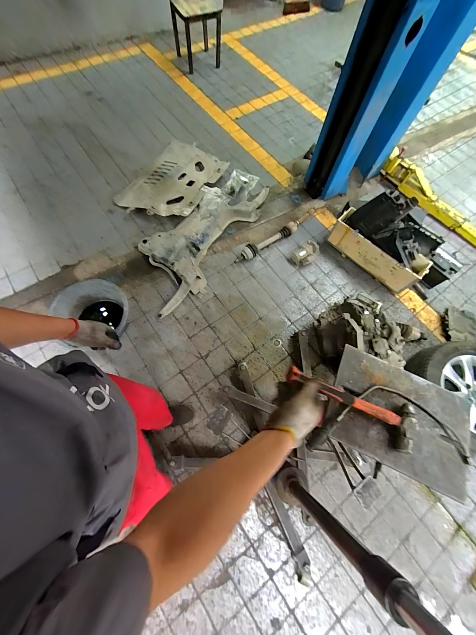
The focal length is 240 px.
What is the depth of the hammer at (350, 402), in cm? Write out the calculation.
Edges: (286, 379), (415, 422)
True size across the view ≈ 32.9 cm
Size in pixels = √((415 - 286)² + (422 - 379)²) = 136 px
Distance = focal length × true size / size in pixels = 240 × 32.9 / 136 = 58.1 cm
